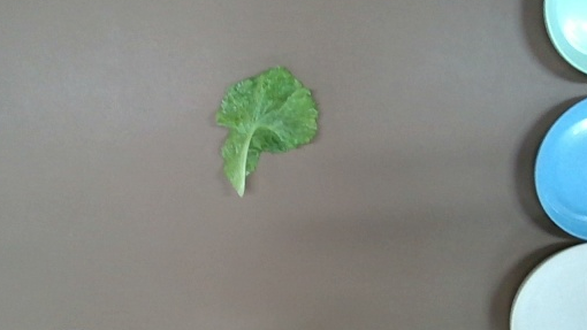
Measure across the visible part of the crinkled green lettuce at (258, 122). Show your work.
Actual size ≈ 13.8 cm
Edge pixels: (221, 152), (303, 87)
Size in pixels = √((303 - 221)² + (152 - 87)²) = 105 px
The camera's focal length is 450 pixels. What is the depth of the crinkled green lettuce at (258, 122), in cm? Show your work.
Distance = focal length · actual size / size in pixels = 450 · 13.8 / 105 = 59.1 cm
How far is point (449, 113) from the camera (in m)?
0.595
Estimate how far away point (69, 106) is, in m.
0.607
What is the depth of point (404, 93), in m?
0.592
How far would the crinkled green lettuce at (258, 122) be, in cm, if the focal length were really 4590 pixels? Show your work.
Distance = focal length · actual size / size in pixels = 4590 · 13.8 / 105 = 603.3 cm
